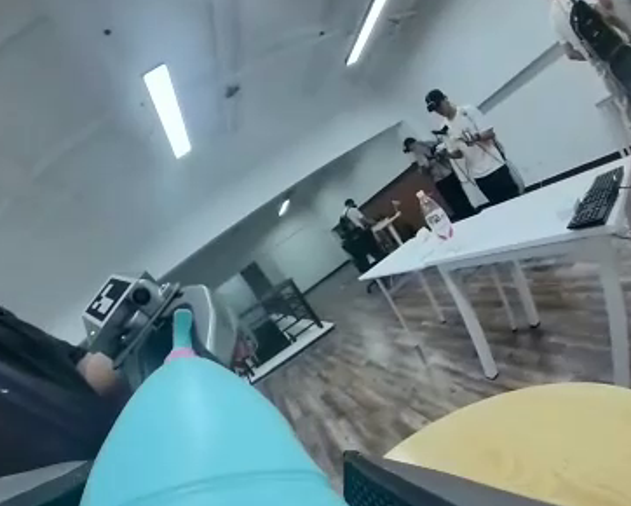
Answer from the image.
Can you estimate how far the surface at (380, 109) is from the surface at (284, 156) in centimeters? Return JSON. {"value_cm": 252}
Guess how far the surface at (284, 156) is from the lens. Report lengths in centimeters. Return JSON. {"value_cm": 479}
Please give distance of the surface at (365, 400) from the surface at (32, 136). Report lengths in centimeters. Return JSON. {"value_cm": 454}
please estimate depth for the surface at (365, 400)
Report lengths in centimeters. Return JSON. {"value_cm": 208}
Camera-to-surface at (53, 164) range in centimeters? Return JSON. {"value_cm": 244}
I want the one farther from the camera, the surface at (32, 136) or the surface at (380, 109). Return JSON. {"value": "surface at (380, 109)"}
